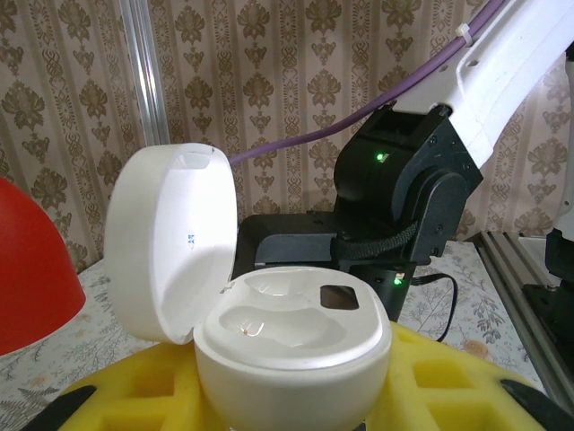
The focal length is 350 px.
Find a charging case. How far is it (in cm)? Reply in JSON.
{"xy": [291, 340], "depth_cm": 6.9}
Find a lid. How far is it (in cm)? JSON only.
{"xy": [170, 241], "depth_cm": 7.8}
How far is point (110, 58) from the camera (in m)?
0.696
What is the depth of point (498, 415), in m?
0.056
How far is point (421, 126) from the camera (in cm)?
20.6
